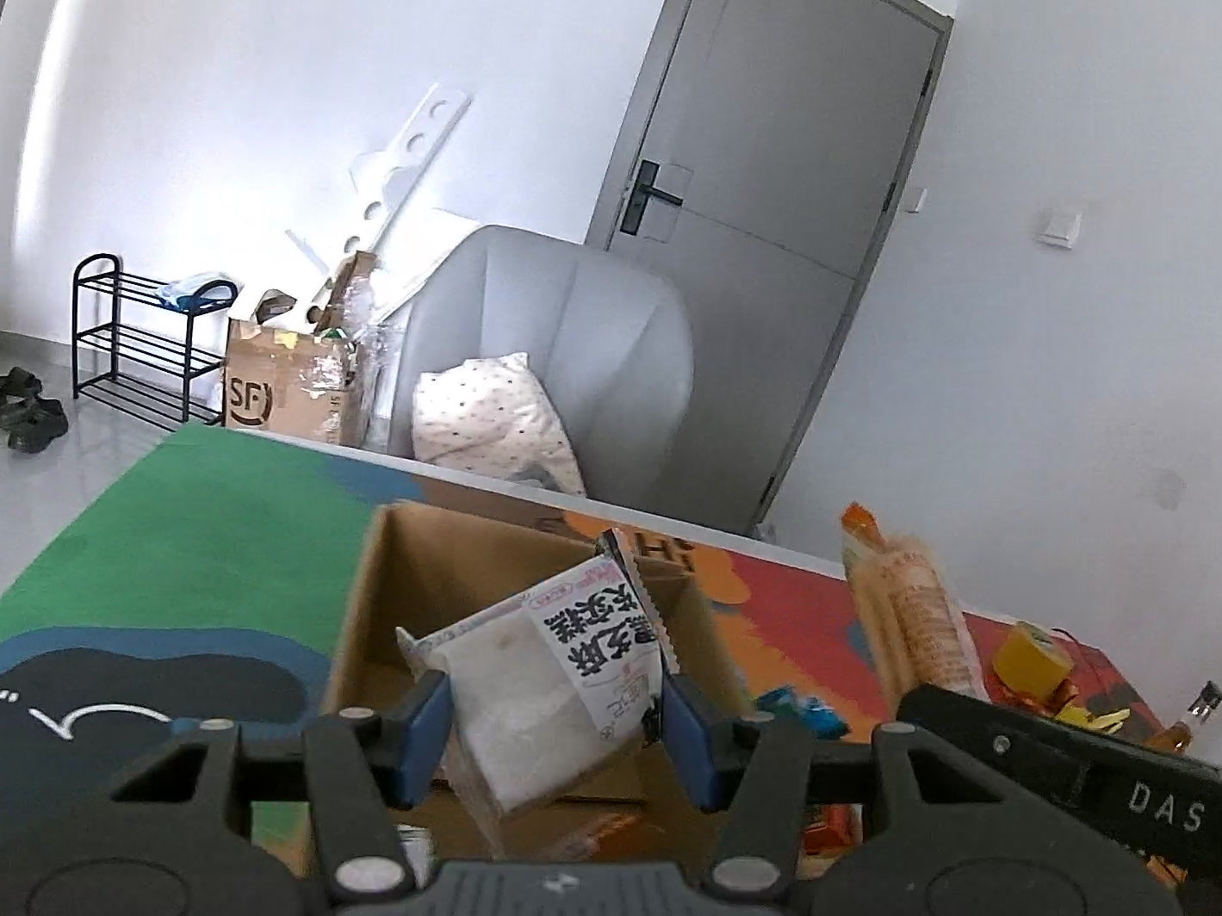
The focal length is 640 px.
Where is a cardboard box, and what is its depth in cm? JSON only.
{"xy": [433, 566], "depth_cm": 30.2}
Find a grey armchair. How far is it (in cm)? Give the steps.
Position in the image: (600, 330)
Opposite edges: (407, 331), (690, 394)
Apparent span = √((690 - 407)² + (394 - 331)²) = 290 px
Physical span ≈ 45.1 cm
Distance from the camera = focal length · physical span / apparent span = 640 · 45.1 / 290 = 99.5 cm
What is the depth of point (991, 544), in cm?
103.7
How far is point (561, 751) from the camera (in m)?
0.14
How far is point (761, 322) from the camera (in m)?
1.82
